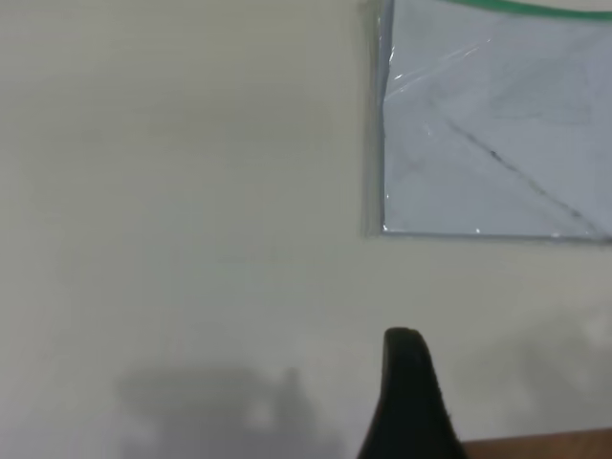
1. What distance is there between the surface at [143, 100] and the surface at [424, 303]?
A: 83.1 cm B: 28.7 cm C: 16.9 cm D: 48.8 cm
B
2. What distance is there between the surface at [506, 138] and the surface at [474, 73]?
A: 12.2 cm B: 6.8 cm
B
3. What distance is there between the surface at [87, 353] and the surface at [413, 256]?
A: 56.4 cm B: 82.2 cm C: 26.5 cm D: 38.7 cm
C
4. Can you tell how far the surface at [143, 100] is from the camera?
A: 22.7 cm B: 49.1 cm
B
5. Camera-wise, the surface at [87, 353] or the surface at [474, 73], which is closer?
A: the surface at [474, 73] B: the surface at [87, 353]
B
